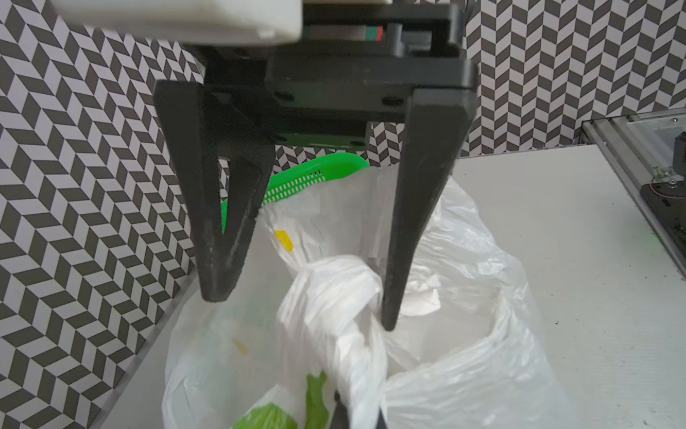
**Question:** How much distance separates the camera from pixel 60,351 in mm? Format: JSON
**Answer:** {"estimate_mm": 414}

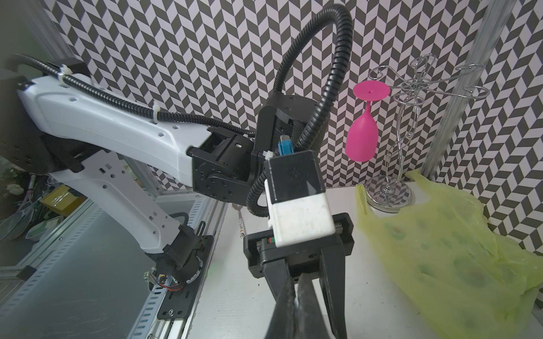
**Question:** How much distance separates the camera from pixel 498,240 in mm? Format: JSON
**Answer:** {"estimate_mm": 427}

